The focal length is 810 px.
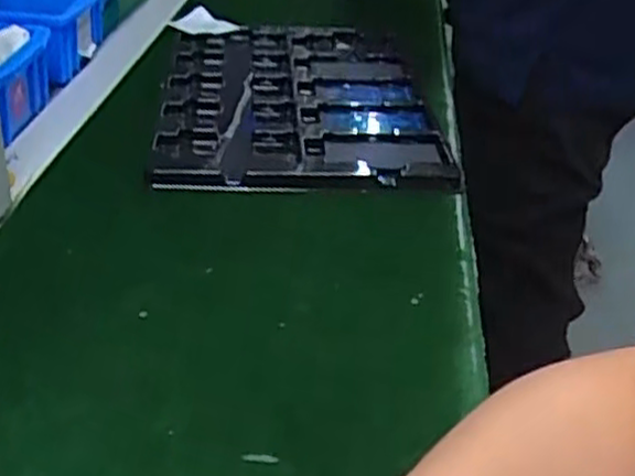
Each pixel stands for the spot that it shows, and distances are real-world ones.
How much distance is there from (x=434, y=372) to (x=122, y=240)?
0.209 meters

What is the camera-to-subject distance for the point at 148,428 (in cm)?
37.6

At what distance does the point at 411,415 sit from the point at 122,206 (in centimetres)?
25.0

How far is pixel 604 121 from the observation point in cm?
79.8

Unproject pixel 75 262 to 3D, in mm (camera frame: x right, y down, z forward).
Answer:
(-145, 15, 485)

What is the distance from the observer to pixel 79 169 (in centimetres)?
56.0

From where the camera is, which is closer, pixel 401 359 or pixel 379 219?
pixel 401 359

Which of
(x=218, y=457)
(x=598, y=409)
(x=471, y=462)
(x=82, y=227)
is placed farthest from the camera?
(x=82, y=227)

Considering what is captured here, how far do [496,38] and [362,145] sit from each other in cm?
23.8

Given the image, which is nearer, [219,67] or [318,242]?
[318,242]

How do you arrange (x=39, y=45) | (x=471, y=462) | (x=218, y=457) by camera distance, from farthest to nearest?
(x=39, y=45), (x=218, y=457), (x=471, y=462)

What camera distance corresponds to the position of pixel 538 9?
71.6 cm

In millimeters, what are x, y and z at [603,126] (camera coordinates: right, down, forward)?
(281, -110, 800)

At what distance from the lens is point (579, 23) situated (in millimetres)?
706

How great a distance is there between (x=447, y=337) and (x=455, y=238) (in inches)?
4.04

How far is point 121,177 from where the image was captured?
557 millimetres

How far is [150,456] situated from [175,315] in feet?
0.330

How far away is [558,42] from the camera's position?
724 millimetres

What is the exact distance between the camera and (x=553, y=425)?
1.030 ft

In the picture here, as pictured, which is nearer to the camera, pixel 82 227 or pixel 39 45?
pixel 82 227

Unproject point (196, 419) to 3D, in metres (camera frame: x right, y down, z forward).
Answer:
(-0.057, 0.085, 0.381)

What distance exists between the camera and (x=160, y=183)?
0.561 metres

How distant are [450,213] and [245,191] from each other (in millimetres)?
143
